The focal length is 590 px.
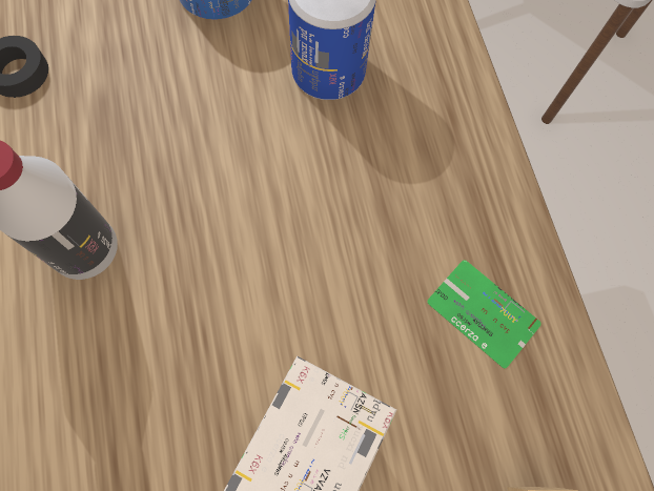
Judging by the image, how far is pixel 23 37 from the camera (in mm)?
569

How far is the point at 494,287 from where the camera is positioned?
0.515 m

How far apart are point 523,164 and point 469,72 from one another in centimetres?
11.2

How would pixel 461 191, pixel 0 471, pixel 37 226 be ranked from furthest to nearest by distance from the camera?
pixel 461 191 > pixel 0 471 > pixel 37 226

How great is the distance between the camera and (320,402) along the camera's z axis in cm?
30.6

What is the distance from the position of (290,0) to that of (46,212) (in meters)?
0.256

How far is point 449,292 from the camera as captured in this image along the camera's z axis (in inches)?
20.16

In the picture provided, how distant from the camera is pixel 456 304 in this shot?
0.509 m

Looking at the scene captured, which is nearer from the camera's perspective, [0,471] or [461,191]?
[0,471]

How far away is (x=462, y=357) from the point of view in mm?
494

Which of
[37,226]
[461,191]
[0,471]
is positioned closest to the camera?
[37,226]

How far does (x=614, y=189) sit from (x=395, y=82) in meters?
1.138

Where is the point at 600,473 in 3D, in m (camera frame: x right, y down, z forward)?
(0.217, 0.181, 0.466)

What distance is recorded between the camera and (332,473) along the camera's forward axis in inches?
11.58

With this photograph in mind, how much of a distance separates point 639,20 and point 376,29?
144.3 centimetres

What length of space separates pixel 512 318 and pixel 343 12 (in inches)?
11.57

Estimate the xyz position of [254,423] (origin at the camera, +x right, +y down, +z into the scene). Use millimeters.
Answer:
(-58, 143, 472)

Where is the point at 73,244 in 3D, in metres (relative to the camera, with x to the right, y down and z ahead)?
(-0.194, -0.001, 0.446)

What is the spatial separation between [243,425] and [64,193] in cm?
22.4

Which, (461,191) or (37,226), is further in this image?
(461,191)

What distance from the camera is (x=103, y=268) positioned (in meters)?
0.509

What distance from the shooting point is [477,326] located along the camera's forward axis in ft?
1.649

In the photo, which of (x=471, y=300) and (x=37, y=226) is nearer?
(x=37, y=226)
